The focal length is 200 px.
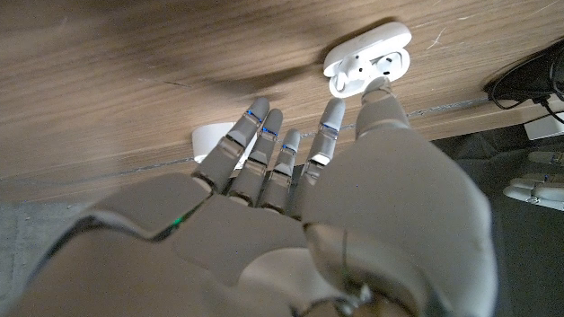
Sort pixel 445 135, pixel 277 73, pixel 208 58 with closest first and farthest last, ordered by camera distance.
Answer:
pixel 208 58, pixel 277 73, pixel 445 135

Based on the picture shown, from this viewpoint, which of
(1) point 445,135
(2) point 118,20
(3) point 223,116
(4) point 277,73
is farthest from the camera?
(1) point 445,135

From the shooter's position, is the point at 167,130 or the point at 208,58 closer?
the point at 208,58

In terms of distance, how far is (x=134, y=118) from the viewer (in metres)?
0.21

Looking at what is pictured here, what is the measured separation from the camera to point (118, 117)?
20.0cm

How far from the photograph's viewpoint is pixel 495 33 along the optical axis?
0.561 ft

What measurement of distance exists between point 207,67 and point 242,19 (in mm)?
49

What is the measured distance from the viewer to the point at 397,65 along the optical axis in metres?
0.15

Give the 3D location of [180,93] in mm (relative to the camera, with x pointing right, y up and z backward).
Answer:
(-91, 53, -181)

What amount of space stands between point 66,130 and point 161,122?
91 mm

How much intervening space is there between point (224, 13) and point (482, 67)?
0.28m

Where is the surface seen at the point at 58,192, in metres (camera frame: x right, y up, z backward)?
(-0.502, -0.072, -0.453)

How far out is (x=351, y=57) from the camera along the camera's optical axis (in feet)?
0.48

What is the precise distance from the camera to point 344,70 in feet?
0.50

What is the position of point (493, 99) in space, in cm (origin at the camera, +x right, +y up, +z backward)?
(27.0, 7.0, -25.4)

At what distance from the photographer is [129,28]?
11.7 centimetres

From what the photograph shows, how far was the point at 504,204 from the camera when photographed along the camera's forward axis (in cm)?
55.4

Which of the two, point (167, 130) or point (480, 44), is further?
point (167, 130)

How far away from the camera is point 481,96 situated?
304mm

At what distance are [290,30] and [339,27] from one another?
3.4 centimetres

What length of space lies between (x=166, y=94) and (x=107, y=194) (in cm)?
54.7

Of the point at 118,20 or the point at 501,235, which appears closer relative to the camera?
the point at 118,20

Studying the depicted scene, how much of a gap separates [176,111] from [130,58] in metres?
0.07
